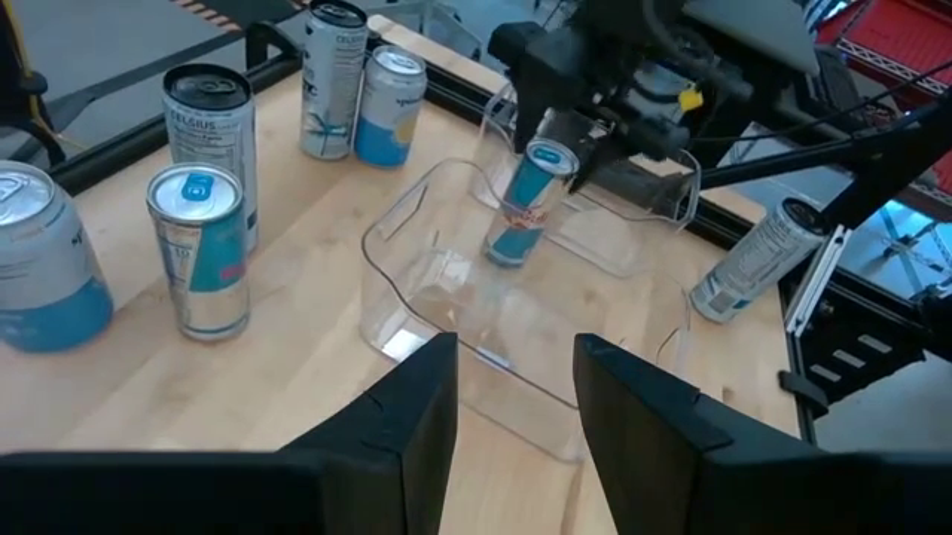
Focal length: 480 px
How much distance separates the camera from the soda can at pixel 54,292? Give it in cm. 29.3 centimetres
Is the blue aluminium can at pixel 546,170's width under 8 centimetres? Yep
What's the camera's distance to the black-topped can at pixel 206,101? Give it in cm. 31.6 centimetres
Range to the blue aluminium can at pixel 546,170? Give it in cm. 44.6 centimetres
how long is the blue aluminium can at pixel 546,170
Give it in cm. 14.0 centimetres
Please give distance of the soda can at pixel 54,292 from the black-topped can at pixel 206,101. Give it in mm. 151 millimetres
